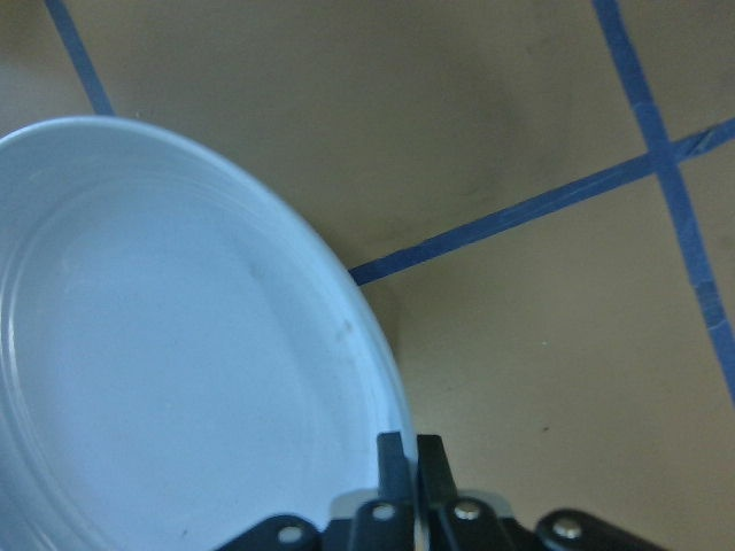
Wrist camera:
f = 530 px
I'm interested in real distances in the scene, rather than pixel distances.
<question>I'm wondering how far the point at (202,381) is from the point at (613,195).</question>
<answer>200 millimetres</answer>
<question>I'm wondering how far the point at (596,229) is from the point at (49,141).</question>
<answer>225 millimetres</answer>
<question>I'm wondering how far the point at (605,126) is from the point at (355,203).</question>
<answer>122 millimetres</answer>
